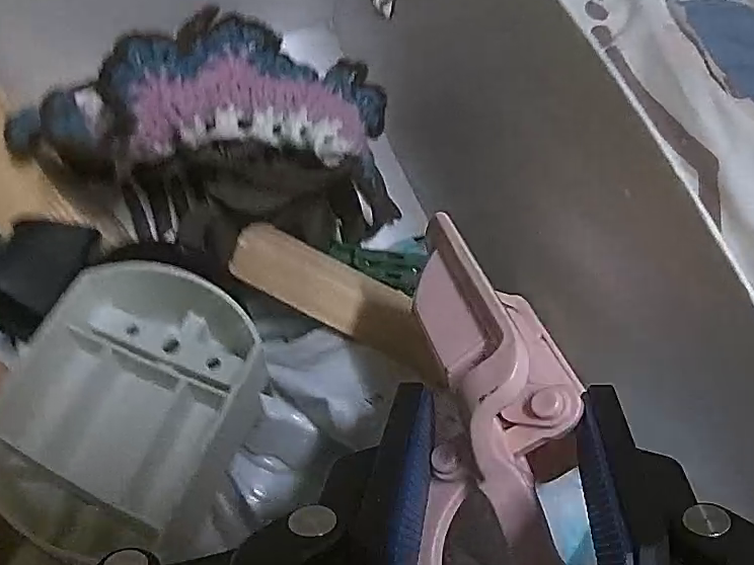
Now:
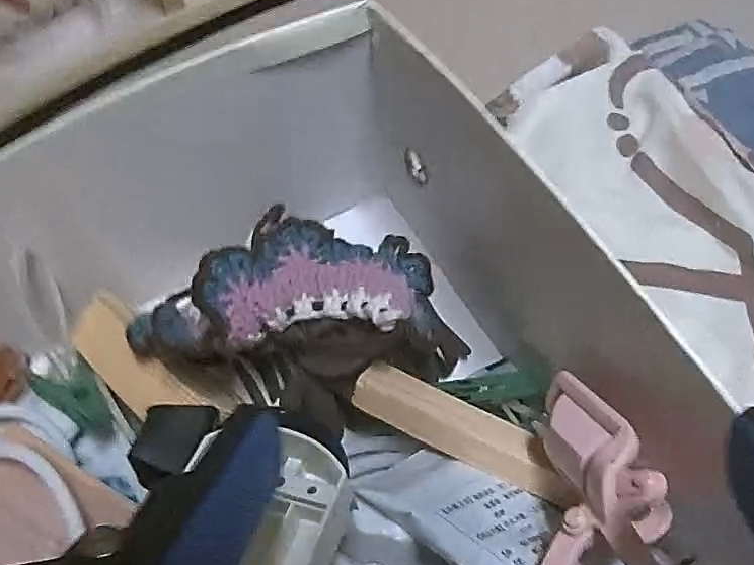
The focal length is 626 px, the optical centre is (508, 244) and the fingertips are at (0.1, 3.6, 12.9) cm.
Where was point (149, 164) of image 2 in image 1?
out of view
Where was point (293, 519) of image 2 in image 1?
[184, 402]
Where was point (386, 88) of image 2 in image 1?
out of view
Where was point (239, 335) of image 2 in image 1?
[145, 142]
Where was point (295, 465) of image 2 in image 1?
[197, 325]
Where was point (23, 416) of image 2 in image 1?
out of view
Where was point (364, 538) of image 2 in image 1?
[269, 424]
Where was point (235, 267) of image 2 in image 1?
[157, 57]
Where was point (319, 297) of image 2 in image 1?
[249, 113]
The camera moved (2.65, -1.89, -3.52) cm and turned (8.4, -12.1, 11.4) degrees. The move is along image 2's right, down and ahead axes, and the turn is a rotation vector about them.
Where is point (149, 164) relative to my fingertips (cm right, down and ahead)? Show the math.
Match in image 1: out of view, so can't triangulate
Depth by eye ≈ 21.6 cm
Right of the camera ≈ -14.1 cm
Down from the camera ≈ -3.1 cm
Offset = (right, down, depth) - fingertips = (-14.1, -3.1, 21.6) - (0.1, 3.6, 12.9) = (-14.2, -6.7, 8.7) cm
Between the fingers? no
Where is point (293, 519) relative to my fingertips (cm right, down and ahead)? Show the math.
Match in image 1: (184, 402)
Lens distortion: noticeable, but triangulation still works here
With the camera's turn undone = (184, 402) rotated by (-8.4, 12.1, -11.4) degrees = (368, 535)
Disparity in x = 368 - 293 = 75 px
Pixels from centre = 368 - 508 = -140 px
Depth = (focal length × move right - pixels from centre × move ahead) / disparity = (626 × 2.65 - (-140) × (-3.52)) / 75 = (1658.9 - 492.8) / 75 = 1166.1 / 75 = 15.5 cm
Right of the camera ≈ -6.0 cm
Down from the camera ≈ 7.7 cm
Offset = (right, down, depth) - fingertips = (-6.0, 7.7, 15.5) - (0.1, 3.6, 12.9) = (-6.1, 4.1, 2.6) cm
Between the fingers? no
